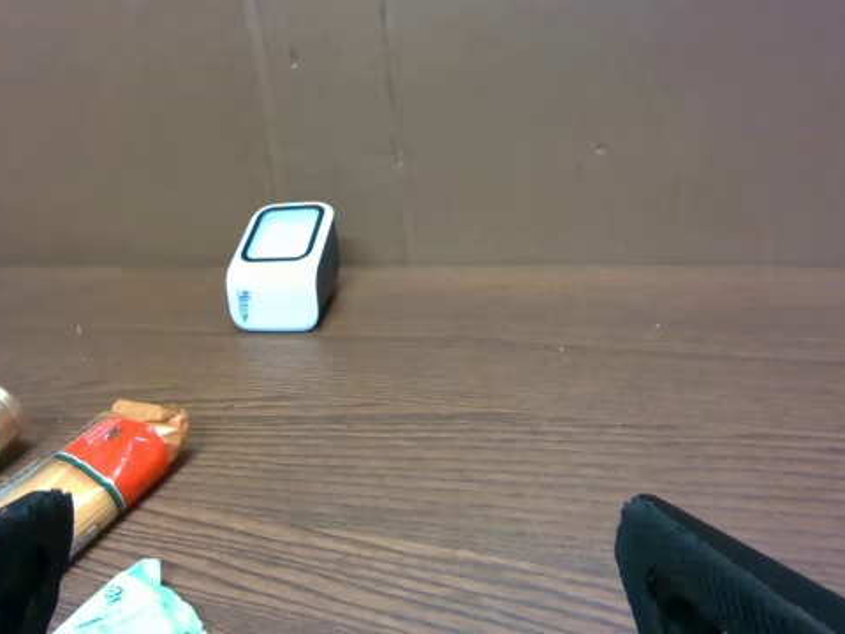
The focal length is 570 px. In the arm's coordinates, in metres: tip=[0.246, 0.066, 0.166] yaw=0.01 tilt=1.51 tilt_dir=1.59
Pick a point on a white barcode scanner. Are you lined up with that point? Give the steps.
White barcode scanner: at (282, 273)
Spot straight below the gripper: below the image
Offset right in the image ≈ -0.075 m
Offset up in the image ≈ 0.408 m
Image right, in the arm's axes = (cos(yaw), sin(yaw)) = (cos(0.01), sin(0.01)) = (1.000, 0.010)
Image up, in the arm's axes = (-sin(yaw), cos(yaw)) = (-0.010, 1.000)
Move = offset right × image right + offset up × image up = -0.075 × (1.000, 0.010) + 0.408 × (-0.010, 1.000) = (-0.079, 0.407) m
Target = tip + move = (0.246, 0.066) + (-0.079, 0.407) = (0.167, 0.473) m
Length of the move = √((-0.079)² + 0.407²) = 0.415 m
Lined up (within 0.02 m)? 0.415 ≥ 0.02, so no
